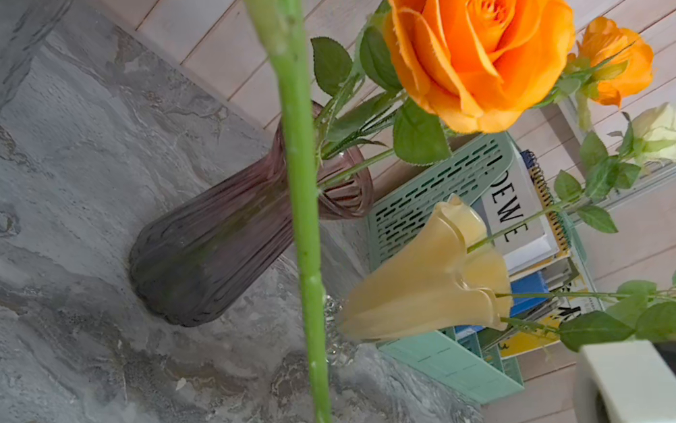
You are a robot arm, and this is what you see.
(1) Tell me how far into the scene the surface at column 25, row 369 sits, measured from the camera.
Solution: 324 millimeters
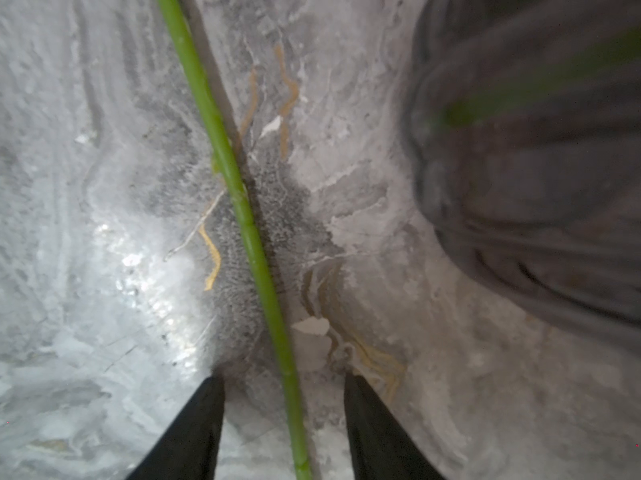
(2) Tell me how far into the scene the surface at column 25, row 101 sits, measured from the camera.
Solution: 64 millimeters
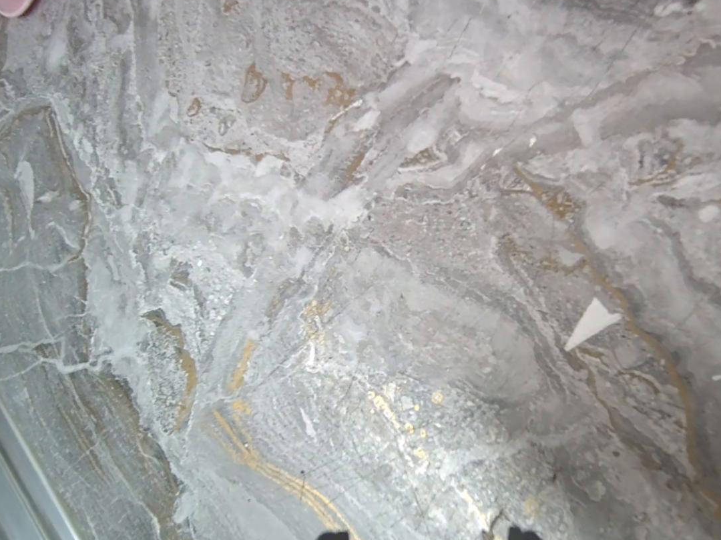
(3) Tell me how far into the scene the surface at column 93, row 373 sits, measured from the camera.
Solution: 241 millimeters
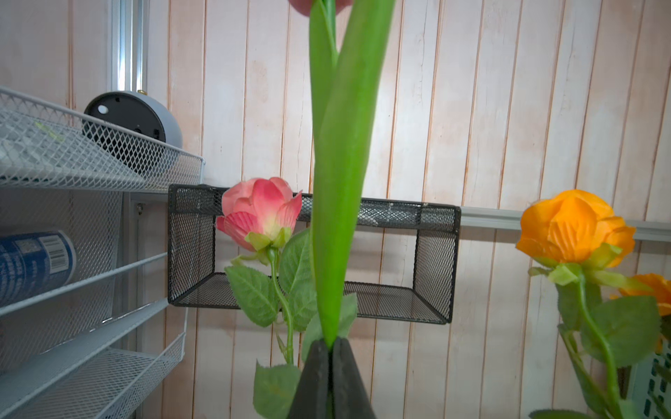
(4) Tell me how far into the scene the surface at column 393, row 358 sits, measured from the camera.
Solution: 434 millimeters
